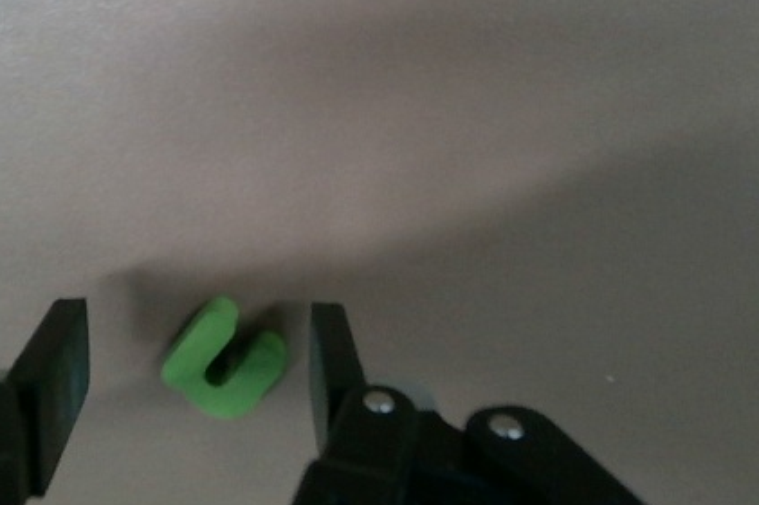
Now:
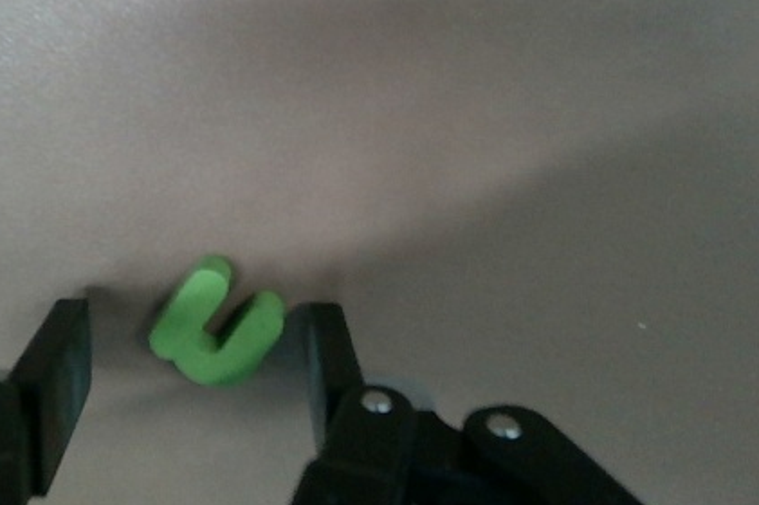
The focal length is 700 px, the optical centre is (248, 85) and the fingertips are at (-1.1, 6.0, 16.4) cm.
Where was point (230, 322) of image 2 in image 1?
[235, 357]
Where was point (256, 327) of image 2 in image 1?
[259, 365]
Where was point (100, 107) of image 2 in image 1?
[115, 118]
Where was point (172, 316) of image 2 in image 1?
[182, 350]
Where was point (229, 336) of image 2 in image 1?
[234, 372]
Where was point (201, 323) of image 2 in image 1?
[208, 359]
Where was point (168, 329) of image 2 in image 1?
[178, 362]
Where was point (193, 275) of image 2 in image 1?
[204, 312]
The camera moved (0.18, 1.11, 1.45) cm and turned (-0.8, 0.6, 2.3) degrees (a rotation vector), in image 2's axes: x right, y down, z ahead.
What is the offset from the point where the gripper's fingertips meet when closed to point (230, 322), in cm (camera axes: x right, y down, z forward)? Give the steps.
In image 1: (235, 357)
Lens distortion: small
Without the rotation = (235, 357) rotated by (0.8, -0.6, -2.3) degrees = (238, 346)
Disparity in y = 346 - 322 = 24 px
Pixels from centre = 346 - 85 = 261 px
Depth = (focal length · move down - pixels from centre · move ahead) / disparity = (700 · 1.11 - 261 · 1.45) / 24 = (777 - 378.45) / 24 = 398.55 / 24 = 16.6 cm
Right of the camera = (x - centre x) · depth / focal length = (230 - 248) · 16.6 / 700 = -0.4 cm
Down from the camera = (y - centre y) · depth / focal length = (322 - 85) · 16.6 / 700 = 5.6 cm
Offset = (right, down, depth) - fingertips = (-0.4, 5.6, 16.6) - (-1.1, 6.0, 16.4) = (0.7, -0.4, 0.2) cm
Between the fingers? yes
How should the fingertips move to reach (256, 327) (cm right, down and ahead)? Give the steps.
In image 1: (259, 365)
Lens distortion: small
Without the rotation = (259, 365) rotated by (0.8, -0.6, -2.3) degrees = (263, 353)
Disparity in y = 353 - 327 = 26 px
Pixels from centre = 353 - 85 = 268 px
Depth = (focal length · move down - pixels from centre · move ahead) / disparity = (700 · 1.11 - 268 · 1.45) / 26 = (777 - 388.6) / 26 = 388.4 / 26 = 14.9 cm
Right of the camera = (x - centre x) · depth / focal length = (256 - 248) · 14.9 / 700 = 0.2 cm
Down from the camera = (y - centre y) · depth / focal length = (327 - 85) · 14.9 / 700 = 5.2 cm
Offset = (right, down, depth) - fingertips = (0.2, 5.2, 14.9) - (-1.1, 6.0, 16.4) = (1.3, -0.8, -1.5) cm
Between the fingers? yes
